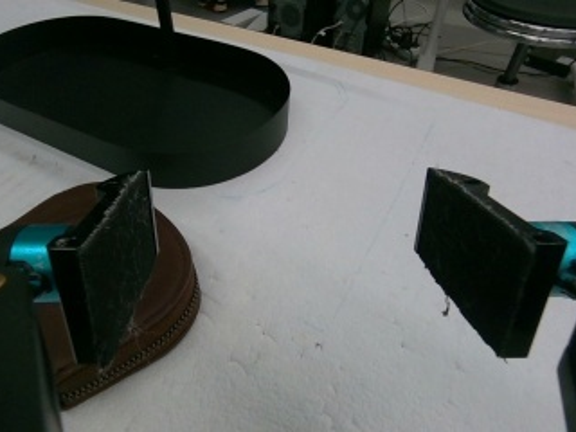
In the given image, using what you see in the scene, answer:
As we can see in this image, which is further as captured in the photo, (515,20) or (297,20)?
(297,20)

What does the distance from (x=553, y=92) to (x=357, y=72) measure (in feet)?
5.304

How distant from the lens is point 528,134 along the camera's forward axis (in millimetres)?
308

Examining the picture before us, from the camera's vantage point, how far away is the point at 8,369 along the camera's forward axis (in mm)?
47

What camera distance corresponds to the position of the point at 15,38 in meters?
0.355

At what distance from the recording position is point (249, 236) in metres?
0.228

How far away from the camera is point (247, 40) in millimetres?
445

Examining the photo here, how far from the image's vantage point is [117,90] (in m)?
0.338

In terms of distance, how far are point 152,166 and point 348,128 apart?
15.2 centimetres

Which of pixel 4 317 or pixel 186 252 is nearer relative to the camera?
pixel 4 317

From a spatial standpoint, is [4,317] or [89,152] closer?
[4,317]

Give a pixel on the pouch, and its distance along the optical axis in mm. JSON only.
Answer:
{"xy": [162, 297], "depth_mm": 166}

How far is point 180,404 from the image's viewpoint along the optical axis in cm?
16.3

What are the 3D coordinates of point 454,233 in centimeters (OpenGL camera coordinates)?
(4.1, -0.4, -10.0)

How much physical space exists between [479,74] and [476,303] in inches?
73.84

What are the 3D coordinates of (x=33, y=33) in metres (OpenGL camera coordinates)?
(-0.252, 0.181, -0.364)

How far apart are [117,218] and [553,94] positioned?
1920mm

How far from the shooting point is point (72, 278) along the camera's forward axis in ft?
0.233
